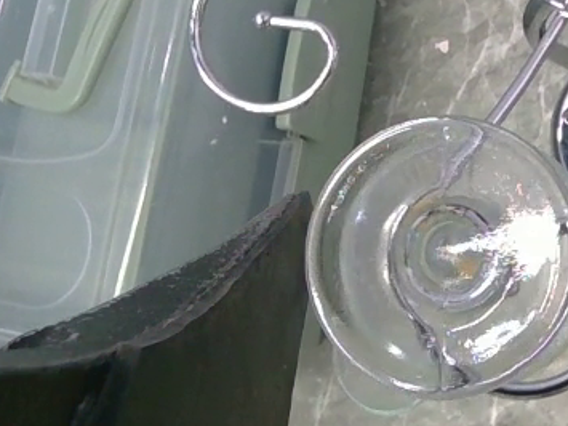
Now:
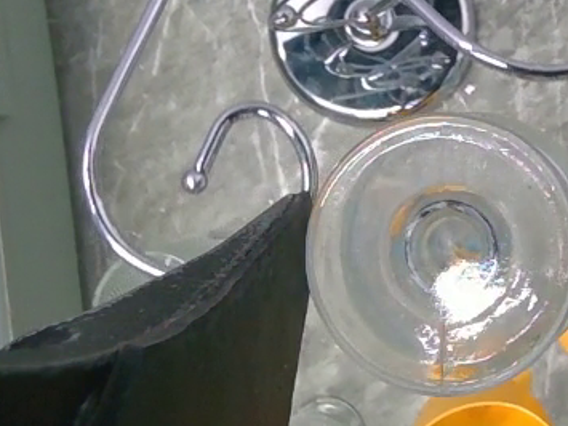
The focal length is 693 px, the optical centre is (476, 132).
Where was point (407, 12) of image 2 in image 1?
out of view
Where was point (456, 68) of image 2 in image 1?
out of view
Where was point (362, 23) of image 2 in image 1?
out of view
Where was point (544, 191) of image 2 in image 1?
moved
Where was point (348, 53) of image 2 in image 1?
out of view
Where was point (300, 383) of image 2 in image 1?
out of view
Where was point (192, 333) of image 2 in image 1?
on the gripper
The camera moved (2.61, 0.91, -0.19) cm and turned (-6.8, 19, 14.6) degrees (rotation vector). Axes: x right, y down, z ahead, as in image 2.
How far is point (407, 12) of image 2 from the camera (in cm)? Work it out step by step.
In image 1: out of view, so can't triangulate
Depth ≈ 49.0 cm
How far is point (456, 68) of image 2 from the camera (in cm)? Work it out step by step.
In image 1: out of view, so can't triangulate
Depth ≈ 49.2 cm
